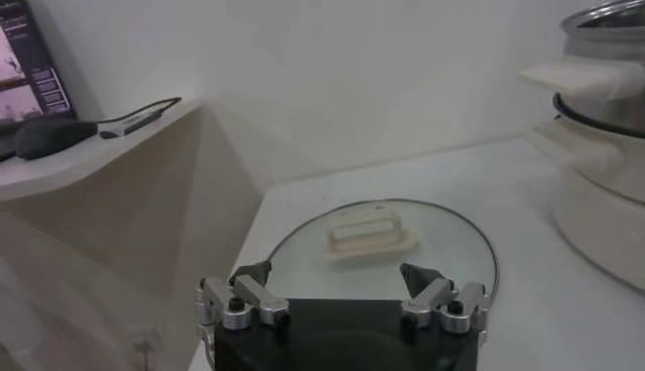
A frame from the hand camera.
Compared with pixel (559, 113), is pixel (75, 267) closer to the camera? no
Compared with pixel (172, 153), is pixel (601, 276) closer to the camera? yes
Compared with pixel (542, 335), is pixel (409, 96) closer to the camera? no
